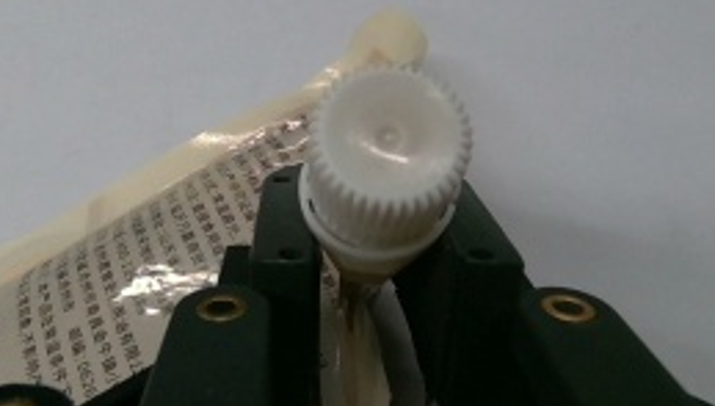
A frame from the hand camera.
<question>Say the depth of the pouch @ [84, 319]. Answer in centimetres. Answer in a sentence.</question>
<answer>The distance from the camera to the pouch @ [84, 319] is 9.3 centimetres.</answer>
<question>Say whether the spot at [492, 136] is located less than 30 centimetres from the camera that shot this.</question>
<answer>yes</answer>
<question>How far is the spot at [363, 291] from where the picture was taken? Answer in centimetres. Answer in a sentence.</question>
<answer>The spot at [363, 291] is at a depth of 9.7 centimetres.</answer>
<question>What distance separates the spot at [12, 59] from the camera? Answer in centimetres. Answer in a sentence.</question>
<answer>The spot at [12, 59] lies at roughly 18.4 centimetres from the camera.</answer>
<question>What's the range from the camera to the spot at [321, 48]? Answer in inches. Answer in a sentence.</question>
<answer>The spot at [321, 48] lies at roughly 6.5 inches from the camera.</answer>
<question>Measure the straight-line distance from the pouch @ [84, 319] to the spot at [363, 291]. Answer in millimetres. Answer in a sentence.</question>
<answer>The estimated distance from the spot at [363, 291] to the pouch @ [84, 319] is 45 millimetres.</answer>
